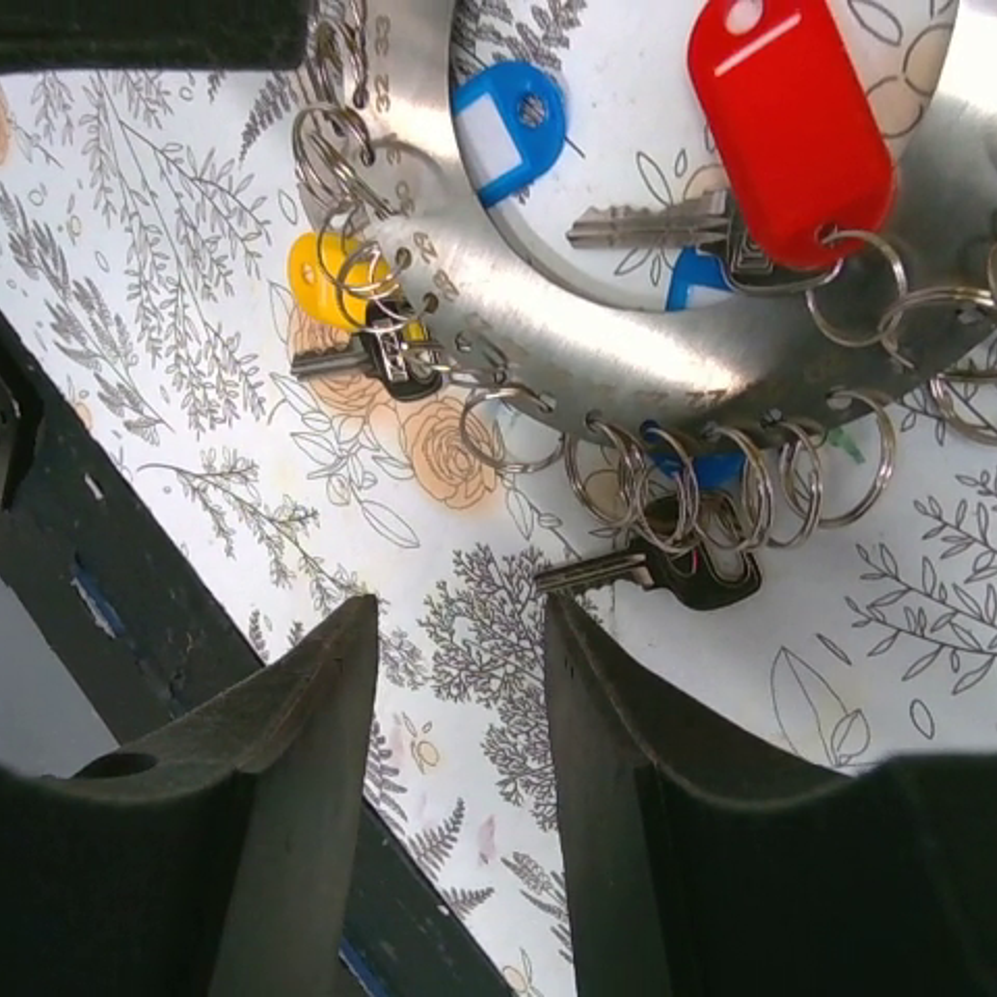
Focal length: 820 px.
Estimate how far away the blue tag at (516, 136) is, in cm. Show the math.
Real span: about 2.2 cm
Endpoints: (484, 72), (537, 178)
Apparent span = sqrt((537 - 484)^2 + (178 - 72)^2) = 119 px
Distance = focal length * real span / apparent span = 820 * 2.2 / 119 = 15.2 cm
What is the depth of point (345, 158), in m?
0.186
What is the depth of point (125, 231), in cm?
24.7
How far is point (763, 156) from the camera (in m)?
0.128
